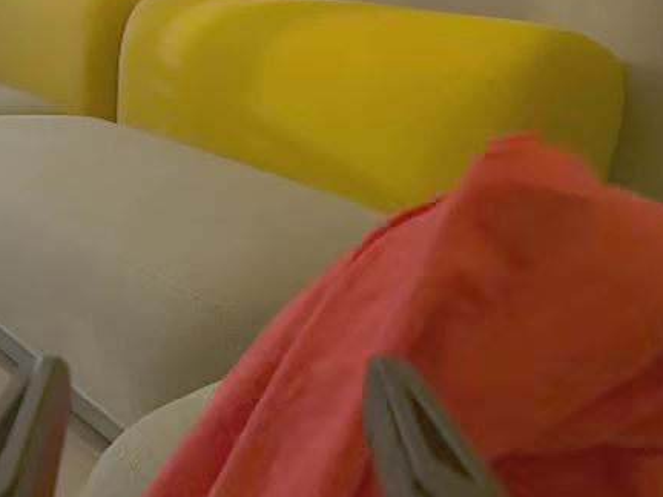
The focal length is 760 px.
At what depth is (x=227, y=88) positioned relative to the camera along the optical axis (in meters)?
1.613

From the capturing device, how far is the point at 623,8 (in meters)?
1.363

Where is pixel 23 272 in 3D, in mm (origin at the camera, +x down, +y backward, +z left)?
(36, -1114, 476)

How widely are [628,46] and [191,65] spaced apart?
2.897 ft

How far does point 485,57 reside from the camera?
124.8 centimetres

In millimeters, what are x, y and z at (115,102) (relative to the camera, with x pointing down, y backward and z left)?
(-394, -1991, 582)

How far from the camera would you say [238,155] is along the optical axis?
1.609m

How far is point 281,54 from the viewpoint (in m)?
1.516

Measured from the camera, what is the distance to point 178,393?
90.3cm

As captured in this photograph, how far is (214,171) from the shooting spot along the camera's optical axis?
135.3cm

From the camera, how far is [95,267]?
0.995 metres

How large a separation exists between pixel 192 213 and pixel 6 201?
1.086 feet

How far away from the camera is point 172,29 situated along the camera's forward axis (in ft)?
5.716

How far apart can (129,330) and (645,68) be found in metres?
0.974

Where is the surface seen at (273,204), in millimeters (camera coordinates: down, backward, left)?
(-69, -1205, 95)
